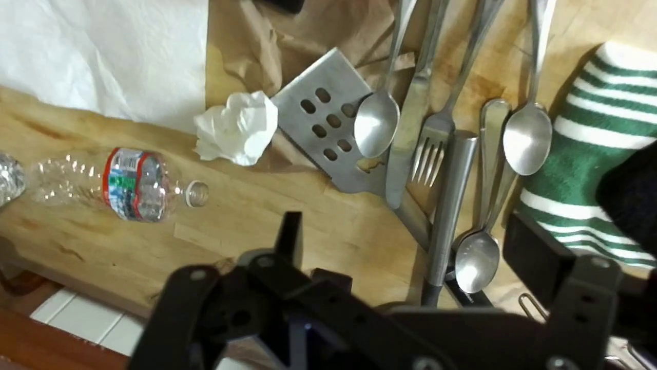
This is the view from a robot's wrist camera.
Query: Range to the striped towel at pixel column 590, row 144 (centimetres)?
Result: 29 cm
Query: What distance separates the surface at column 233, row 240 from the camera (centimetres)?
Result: 44 cm
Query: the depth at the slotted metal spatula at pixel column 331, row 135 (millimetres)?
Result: 344 mm
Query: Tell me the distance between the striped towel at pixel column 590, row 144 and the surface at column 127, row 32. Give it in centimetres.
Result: 40 cm
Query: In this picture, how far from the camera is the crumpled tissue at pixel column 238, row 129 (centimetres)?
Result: 32 cm
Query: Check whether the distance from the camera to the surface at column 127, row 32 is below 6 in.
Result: nope
